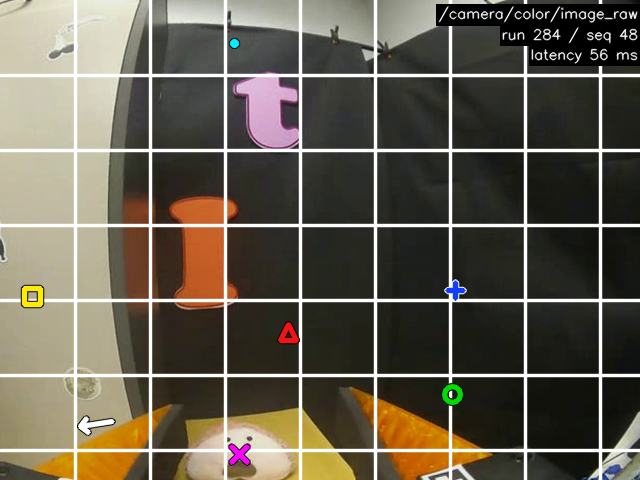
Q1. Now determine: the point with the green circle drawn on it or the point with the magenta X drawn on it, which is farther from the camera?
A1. point with the green circle drawn on it

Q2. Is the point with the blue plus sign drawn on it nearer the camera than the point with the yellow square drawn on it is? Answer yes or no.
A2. no

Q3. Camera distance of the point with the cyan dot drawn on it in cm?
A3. 87.2

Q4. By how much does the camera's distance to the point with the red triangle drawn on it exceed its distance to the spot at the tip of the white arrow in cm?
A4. 59.6

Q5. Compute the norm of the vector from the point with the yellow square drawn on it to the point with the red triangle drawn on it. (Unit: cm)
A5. 67.8

